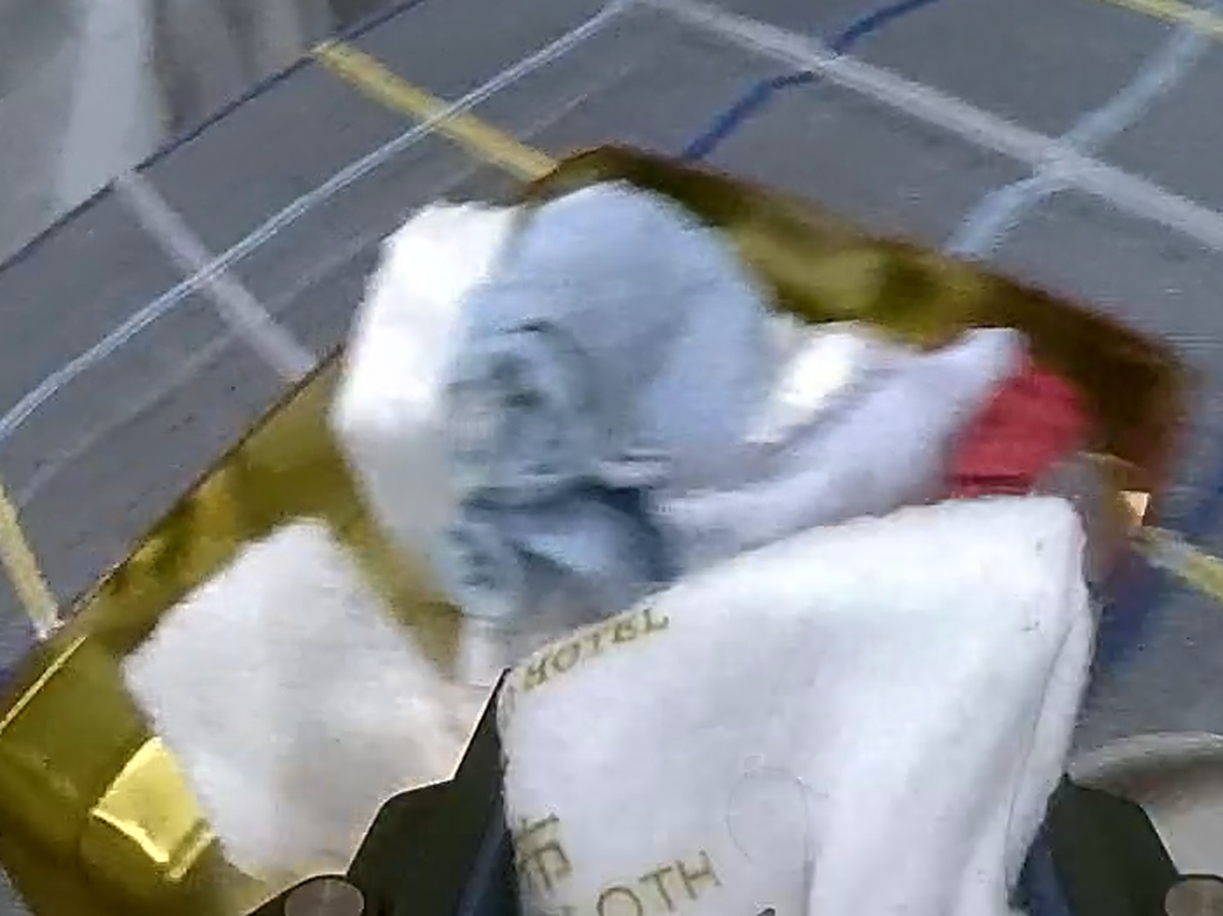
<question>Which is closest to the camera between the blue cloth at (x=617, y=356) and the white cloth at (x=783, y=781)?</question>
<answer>Out of the blue cloth at (x=617, y=356) and the white cloth at (x=783, y=781), closest to the camera is the white cloth.</answer>
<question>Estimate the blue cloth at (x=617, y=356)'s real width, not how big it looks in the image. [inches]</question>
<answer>The blue cloth at (x=617, y=356) measures 2.1 inches across.</answer>
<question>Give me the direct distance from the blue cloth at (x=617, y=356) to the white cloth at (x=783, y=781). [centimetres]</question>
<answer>A straight line from the blue cloth at (x=617, y=356) to the white cloth at (x=783, y=781) would be 12.5 centimetres long.</answer>
